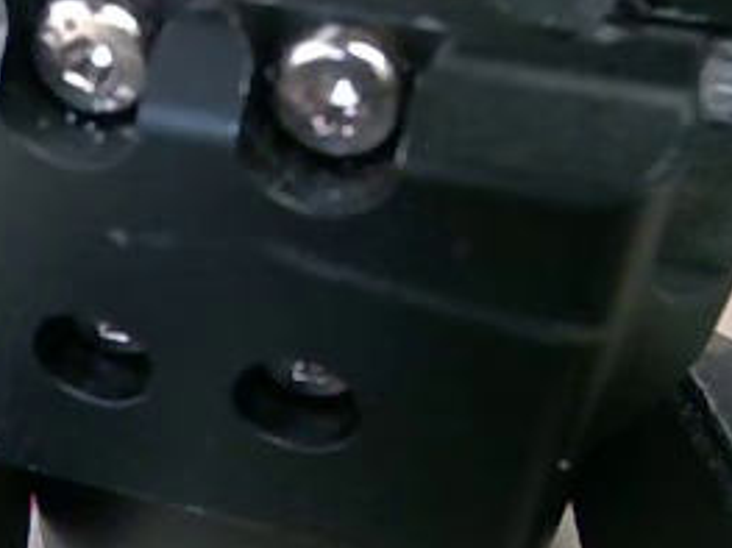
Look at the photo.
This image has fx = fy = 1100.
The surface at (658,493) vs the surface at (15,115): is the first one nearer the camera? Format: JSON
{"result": false}
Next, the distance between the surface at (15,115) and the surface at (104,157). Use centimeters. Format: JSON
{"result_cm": 0.5}
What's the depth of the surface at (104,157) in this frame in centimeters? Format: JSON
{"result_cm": 5.0}
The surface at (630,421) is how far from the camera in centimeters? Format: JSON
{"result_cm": 7.1}
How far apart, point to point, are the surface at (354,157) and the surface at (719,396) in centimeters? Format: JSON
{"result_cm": 3.5}
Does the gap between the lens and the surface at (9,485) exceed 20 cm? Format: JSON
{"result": false}
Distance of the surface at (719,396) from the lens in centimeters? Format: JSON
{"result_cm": 7.4}
